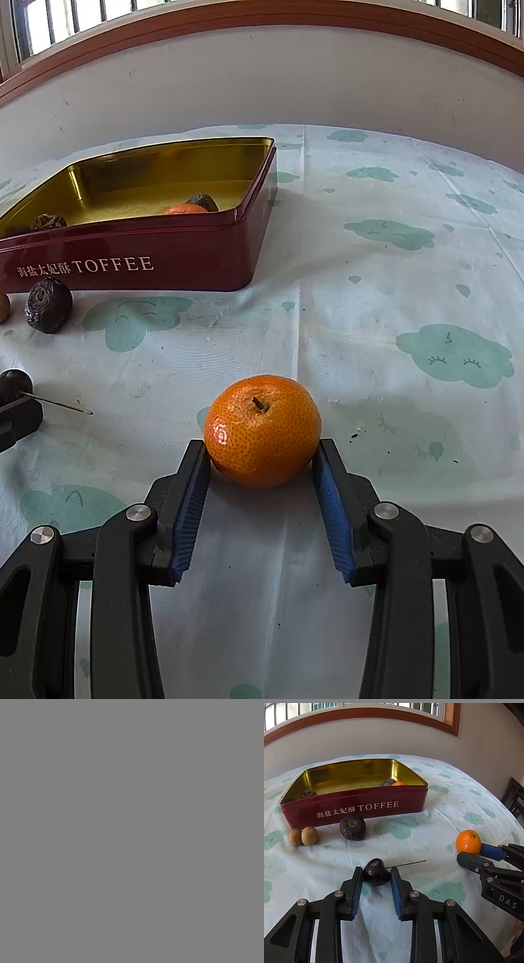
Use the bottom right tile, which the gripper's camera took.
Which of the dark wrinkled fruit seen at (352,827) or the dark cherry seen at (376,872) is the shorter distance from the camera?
the dark cherry
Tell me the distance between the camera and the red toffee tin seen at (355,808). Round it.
around 0.17 metres
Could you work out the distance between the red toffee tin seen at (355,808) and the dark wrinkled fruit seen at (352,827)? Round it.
around 0.04 metres
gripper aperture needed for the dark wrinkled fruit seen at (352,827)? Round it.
around 0.03 metres
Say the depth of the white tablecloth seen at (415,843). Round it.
around 0.16 metres
